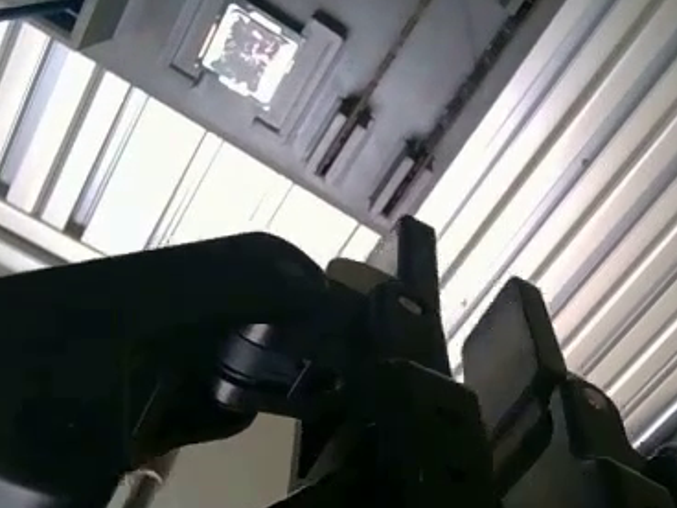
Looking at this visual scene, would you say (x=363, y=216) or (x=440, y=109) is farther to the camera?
(x=363, y=216)

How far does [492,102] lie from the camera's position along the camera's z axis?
34.1 centimetres

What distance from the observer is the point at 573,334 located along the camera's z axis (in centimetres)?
39.3

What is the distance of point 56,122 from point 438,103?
0.612 ft

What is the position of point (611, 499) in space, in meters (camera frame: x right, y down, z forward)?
(0.034, 0.031, 0.085)

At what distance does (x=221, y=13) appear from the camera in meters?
0.330

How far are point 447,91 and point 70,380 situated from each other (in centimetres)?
28.7

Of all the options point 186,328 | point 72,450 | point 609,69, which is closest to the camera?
point 72,450

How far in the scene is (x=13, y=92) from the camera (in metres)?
0.375

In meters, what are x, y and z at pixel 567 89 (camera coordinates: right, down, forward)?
(0.108, -0.078, 0.339)

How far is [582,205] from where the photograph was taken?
36.1cm

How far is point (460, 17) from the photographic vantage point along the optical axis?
1.070ft

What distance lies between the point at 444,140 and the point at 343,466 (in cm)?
27.6

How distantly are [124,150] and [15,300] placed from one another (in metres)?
0.306

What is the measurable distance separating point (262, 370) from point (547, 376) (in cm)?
5.2

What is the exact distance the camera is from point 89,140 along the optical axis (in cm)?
38.0

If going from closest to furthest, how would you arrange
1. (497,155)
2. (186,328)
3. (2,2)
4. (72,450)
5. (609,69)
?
(72,450)
(186,328)
(2,2)
(609,69)
(497,155)

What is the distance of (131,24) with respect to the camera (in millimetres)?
346

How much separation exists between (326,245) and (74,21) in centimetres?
15.2

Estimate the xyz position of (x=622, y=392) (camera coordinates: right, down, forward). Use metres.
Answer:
(0.166, 0.081, 0.403)

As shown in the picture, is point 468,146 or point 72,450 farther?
point 468,146

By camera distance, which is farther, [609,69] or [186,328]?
[609,69]

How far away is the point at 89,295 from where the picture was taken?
0.091 metres
